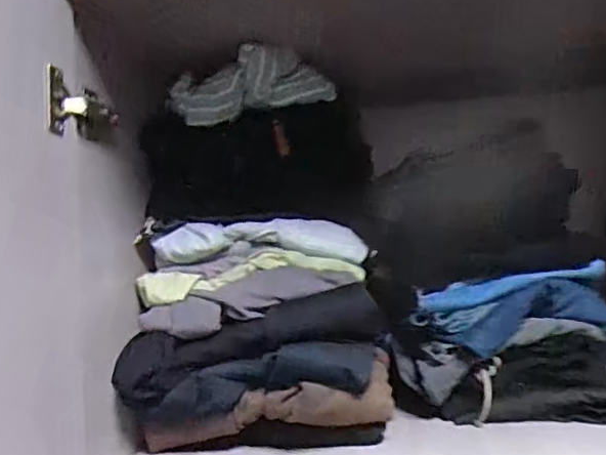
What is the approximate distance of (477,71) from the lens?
2.572 ft

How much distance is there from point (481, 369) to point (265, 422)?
10.65 inches

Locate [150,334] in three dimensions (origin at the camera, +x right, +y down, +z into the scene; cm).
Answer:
(-16.2, 11.4, 60.9)

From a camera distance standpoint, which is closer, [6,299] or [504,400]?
[6,299]

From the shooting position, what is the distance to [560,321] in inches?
27.16

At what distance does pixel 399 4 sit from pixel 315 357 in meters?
0.475

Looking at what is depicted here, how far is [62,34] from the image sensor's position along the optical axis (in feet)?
1.824

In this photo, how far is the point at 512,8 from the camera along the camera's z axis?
29.70 inches

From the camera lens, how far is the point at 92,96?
0.595 m

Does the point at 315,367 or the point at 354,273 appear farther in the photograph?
the point at 354,273

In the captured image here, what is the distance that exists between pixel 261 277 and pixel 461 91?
39.1 cm

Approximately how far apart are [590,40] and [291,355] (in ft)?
1.860

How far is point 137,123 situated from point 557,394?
596mm

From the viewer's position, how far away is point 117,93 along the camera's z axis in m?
0.655

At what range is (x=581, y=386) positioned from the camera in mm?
680

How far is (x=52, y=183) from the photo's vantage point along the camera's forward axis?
57.9cm

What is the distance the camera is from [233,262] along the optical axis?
2.222ft

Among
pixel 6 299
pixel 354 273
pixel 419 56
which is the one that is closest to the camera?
pixel 6 299

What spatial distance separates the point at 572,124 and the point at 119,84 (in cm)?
59.2

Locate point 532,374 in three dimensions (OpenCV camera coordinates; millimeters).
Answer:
(278, 178, 690)

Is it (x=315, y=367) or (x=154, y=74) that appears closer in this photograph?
(x=315, y=367)

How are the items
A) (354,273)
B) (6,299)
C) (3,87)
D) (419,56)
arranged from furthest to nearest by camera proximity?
(419,56) > (354,273) > (6,299) > (3,87)

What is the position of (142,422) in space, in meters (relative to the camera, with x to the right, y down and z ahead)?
(-0.171, 0.209, 0.611)
